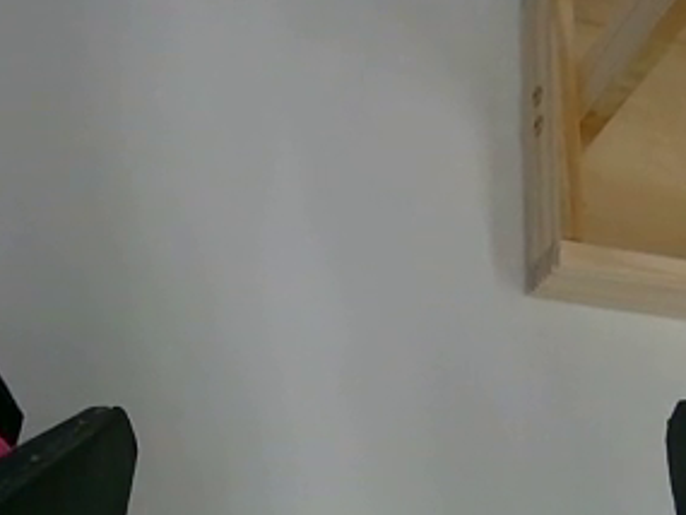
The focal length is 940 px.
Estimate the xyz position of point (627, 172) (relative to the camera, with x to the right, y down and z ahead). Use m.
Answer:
(0.192, -0.057, 0.629)

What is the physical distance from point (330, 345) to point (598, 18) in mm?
322

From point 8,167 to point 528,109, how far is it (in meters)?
0.33

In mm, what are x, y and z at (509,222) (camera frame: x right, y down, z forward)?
(106, -22, 598)

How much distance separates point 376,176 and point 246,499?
21.6 cm

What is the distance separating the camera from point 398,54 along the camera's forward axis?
63.6 cm

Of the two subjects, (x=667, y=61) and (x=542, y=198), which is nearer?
(x=542, y=198)

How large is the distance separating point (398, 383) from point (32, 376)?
19.8 centimetres

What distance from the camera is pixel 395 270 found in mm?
567

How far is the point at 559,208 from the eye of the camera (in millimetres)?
552

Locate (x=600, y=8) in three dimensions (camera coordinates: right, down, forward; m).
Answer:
(0.183, -0.176, 0.666)

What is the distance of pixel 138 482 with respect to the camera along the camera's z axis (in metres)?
0.48

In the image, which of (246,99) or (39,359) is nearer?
(39,359)

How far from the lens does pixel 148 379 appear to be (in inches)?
19.96

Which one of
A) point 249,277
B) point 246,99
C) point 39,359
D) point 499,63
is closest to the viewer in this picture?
point 39,359

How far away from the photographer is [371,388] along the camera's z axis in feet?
1.74

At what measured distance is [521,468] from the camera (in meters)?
0.53

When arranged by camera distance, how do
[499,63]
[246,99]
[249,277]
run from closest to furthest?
[249,277] → [246,99] → [499,63]

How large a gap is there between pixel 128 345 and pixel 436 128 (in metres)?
0.24

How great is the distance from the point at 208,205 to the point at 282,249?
0.05 meters

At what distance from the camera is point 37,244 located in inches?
20.74

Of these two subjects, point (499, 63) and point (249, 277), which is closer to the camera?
point (249, 277)

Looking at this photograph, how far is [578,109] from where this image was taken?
579mm
